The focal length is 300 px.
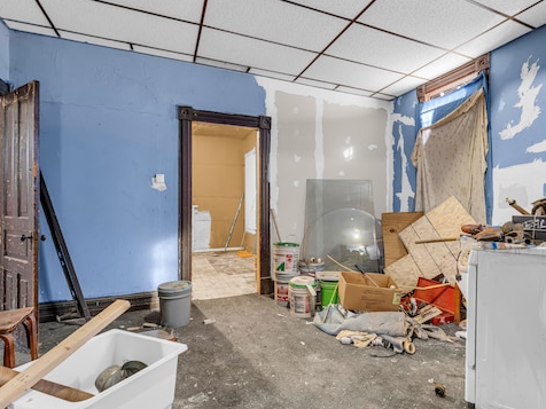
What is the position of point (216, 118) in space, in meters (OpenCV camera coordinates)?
(-0.62, -0.97, 3.56)

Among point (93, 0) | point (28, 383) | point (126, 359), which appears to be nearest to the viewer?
point (28, 383)

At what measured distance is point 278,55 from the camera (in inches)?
125

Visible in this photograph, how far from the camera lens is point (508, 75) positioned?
266cm

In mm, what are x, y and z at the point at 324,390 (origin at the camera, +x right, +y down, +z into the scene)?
(314, 1112, 1760)

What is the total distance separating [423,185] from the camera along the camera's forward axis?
12.0ft

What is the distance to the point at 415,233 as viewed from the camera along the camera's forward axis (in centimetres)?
350

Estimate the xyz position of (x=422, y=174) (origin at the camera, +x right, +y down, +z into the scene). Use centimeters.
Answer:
(192, -38, 368)

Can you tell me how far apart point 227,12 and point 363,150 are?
2.50 metres

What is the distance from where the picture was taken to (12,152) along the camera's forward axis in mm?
2650

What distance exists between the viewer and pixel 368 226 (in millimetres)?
4133

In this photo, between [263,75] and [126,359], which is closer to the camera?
[126,359]

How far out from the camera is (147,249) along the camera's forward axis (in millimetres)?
3339

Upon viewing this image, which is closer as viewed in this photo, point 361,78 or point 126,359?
point 126,359

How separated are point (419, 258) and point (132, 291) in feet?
10.3

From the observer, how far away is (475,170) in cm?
297

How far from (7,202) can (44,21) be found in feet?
5.05

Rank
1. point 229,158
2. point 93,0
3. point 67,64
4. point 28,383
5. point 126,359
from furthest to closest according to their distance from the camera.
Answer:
point 229,158, point 67,64, point 93,0, point 126,359, point 28,383

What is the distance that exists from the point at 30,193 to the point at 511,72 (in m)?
4.17

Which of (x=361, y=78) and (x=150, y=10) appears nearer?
(x=150, y=10)

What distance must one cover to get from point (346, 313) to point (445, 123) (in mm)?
2450

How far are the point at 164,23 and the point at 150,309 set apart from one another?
2.73 meters

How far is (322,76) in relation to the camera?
361 cm
